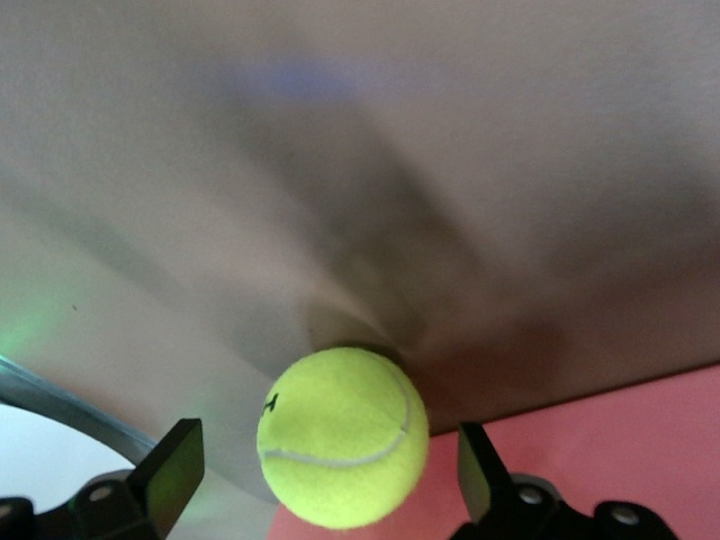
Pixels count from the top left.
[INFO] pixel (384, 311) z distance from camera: 16.1 centimeters.
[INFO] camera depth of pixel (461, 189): 12.2 centimeters.
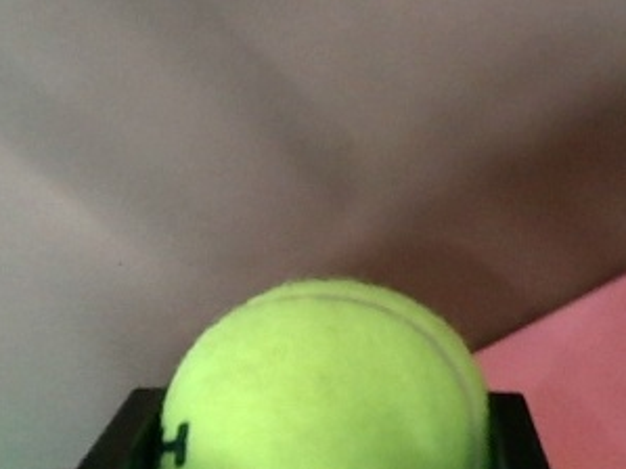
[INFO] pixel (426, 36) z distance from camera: 17.4 centimeters.
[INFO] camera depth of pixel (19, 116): 20.6 centimeters.
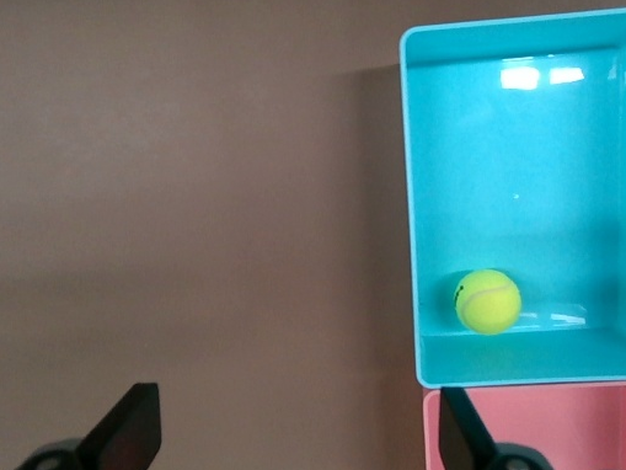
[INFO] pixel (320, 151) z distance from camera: 50.2 centimeters.
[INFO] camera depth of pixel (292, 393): 55.5 centimeters.
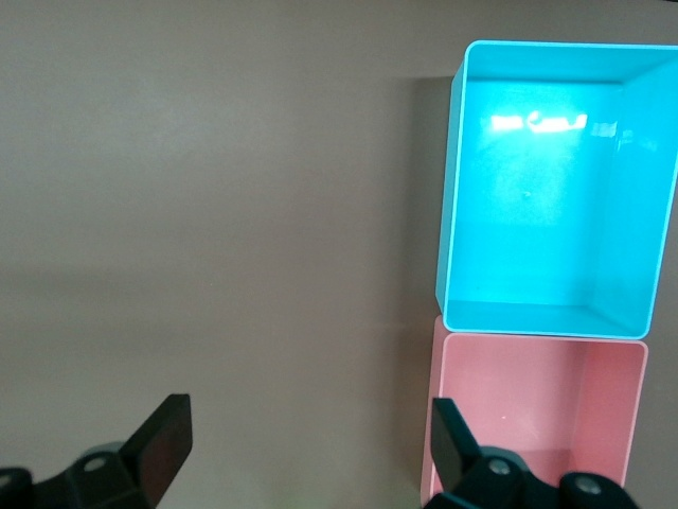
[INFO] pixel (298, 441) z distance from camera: 61.7 centimeters.
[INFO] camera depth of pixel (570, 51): 42.7 centimeters.
